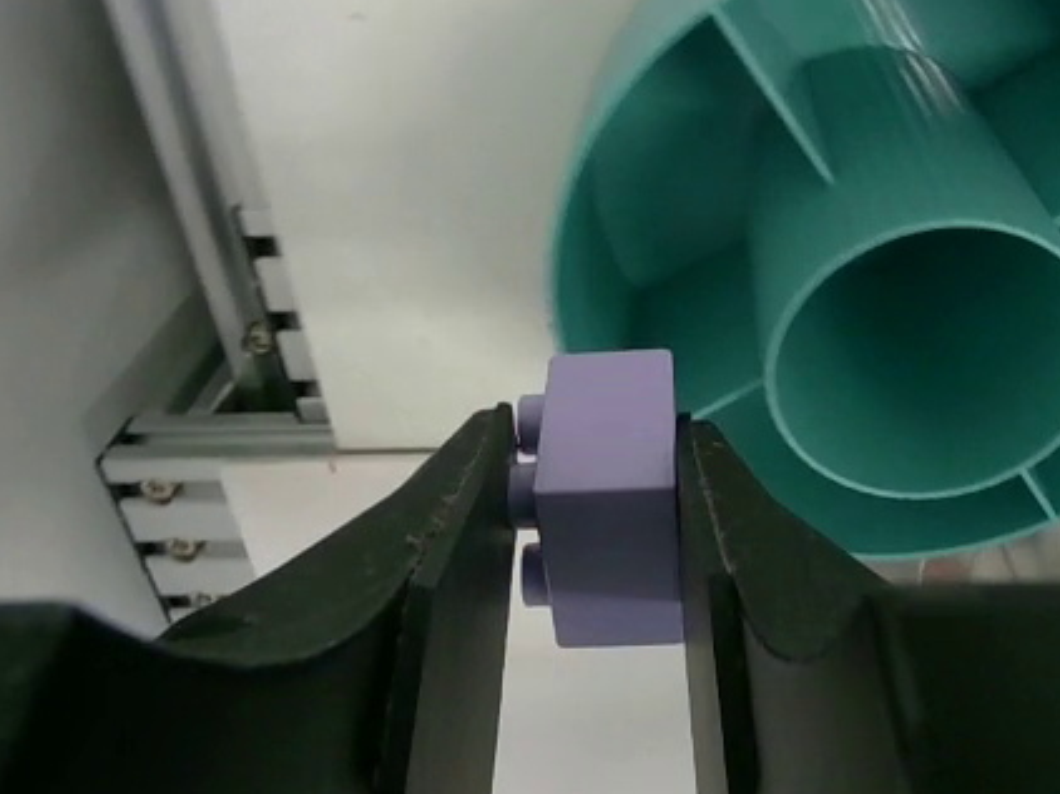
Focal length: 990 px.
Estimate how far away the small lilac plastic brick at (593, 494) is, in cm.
14.3
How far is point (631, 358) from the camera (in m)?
0.148
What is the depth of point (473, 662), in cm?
10.2
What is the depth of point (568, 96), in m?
0.276
